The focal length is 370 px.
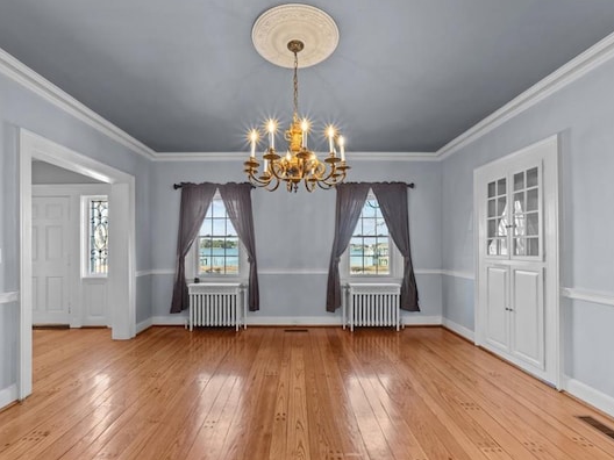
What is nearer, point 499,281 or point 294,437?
point 294,437

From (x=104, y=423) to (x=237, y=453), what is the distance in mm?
1139

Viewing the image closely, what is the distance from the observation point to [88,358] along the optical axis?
13.9 ft

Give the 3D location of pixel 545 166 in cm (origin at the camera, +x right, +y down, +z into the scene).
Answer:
(227, -60, 359)

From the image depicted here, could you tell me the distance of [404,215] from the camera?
5975 mm

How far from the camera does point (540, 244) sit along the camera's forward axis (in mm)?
3620

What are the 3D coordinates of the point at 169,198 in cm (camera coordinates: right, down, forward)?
(-225, -52, 594)

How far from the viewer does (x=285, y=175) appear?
3035 millimetres

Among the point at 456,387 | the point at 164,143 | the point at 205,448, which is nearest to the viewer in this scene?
the point at 205,448

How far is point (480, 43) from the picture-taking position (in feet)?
9.20

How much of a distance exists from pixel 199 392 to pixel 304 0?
3158 mm

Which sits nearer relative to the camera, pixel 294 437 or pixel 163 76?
pixel 294 437

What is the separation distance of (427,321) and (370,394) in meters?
3.13

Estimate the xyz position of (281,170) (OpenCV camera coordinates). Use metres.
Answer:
(-0.21, -0.48, 2.97)

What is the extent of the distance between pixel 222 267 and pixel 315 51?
4039 mm

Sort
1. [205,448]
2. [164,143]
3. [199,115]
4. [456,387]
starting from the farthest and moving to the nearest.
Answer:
1. [164,143]
2. [199,115]
3. [456,387]
4. [205,448]

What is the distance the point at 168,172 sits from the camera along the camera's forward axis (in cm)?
595

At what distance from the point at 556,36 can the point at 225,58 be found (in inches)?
97.3

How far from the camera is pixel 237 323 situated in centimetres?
560

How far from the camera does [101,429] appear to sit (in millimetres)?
2577

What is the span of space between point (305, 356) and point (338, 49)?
3253mm

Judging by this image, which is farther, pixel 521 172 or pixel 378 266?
pixel 378 266

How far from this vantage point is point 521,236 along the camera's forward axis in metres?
3.97
